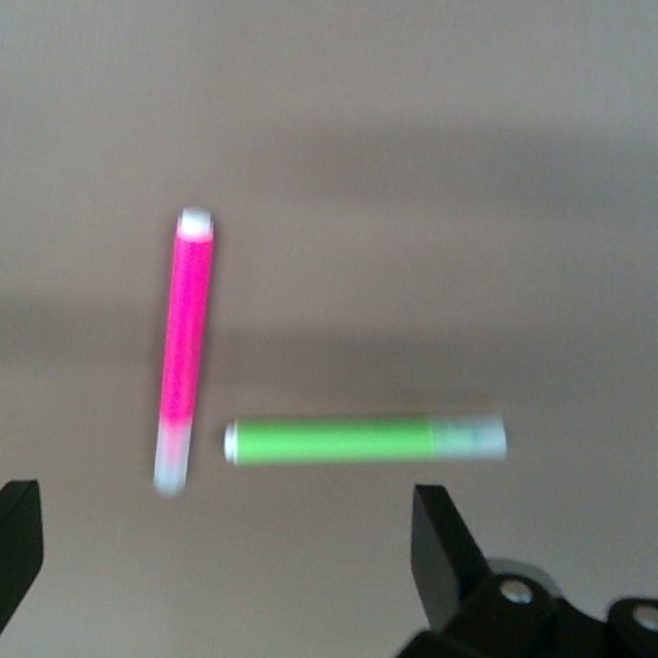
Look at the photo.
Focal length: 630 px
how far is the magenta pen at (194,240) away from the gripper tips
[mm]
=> 125 millimetres
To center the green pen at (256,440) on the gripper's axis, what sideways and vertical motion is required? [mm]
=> right by 3 millimetres / down by 36 millimetres
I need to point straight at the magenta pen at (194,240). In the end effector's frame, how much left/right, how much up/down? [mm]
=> left by 22 millimetres / up by 61 millimetres
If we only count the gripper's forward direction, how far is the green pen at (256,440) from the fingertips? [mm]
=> 132 millimetres
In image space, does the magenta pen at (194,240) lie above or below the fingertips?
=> above
